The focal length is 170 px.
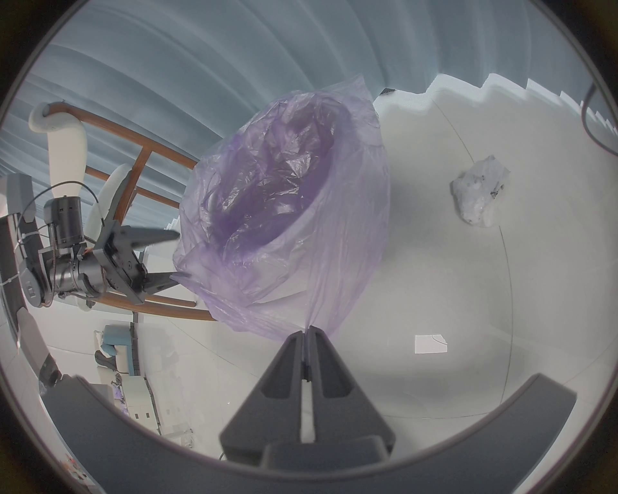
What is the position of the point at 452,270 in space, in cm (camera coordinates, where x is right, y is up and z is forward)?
(25.6, -4.1, 23.4)

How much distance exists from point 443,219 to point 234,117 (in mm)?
630

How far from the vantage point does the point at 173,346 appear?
0.734 metres

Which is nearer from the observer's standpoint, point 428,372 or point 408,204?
point 428,372

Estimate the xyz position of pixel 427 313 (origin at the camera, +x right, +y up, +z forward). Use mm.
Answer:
(208, -114, 239)

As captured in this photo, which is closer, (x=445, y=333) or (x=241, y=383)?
(x=445, y=333)

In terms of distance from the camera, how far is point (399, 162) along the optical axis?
1.088ft

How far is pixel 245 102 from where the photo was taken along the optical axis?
41.3cm

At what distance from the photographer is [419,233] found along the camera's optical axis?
0.282 meters

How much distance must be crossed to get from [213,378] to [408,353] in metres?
0.683

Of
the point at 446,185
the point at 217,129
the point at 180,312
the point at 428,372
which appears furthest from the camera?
the point at 217,129

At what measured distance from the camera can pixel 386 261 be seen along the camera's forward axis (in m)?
0.304

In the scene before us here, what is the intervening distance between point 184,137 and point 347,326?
0.770m

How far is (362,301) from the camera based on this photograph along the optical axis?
12.06 inches

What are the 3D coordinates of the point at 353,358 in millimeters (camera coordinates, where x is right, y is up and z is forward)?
(89, -218, 282)

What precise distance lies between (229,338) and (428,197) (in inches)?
27.13

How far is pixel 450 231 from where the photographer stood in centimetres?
25.0

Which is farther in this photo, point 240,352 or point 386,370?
point 240,352

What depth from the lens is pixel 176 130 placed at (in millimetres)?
408

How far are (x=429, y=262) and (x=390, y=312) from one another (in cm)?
11.6

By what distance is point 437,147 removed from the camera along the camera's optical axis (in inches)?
11.35

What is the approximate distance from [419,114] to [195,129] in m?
0.712

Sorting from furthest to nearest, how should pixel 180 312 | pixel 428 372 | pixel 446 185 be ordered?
1. pixel 180 312
2. pixel 446 185
3. pixel 428 372
